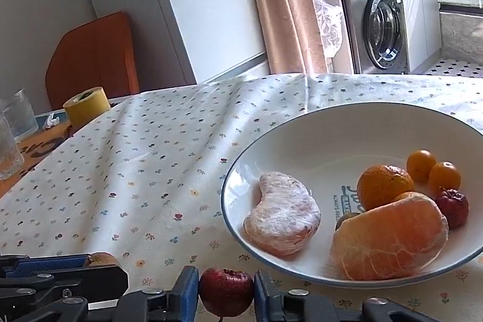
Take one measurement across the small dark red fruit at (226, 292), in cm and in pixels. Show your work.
Actual size ≈ 1.7 cm
Edges: (226, 269), (226, 317)
Apparent size = 317 - 269 = 48 px
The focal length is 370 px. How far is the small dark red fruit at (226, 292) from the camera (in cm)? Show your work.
Depth = focal length × actual size / apparent size = 370 × 1.7 / 48 = 13.1 cm
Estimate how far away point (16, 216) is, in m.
0.383
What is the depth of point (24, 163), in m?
0.544
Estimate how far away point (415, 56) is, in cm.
191.7
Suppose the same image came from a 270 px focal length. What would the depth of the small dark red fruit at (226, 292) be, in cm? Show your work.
Depth = focal length × actual size / apparent size = 270 × 1.7 / 48 = 9.6 cm
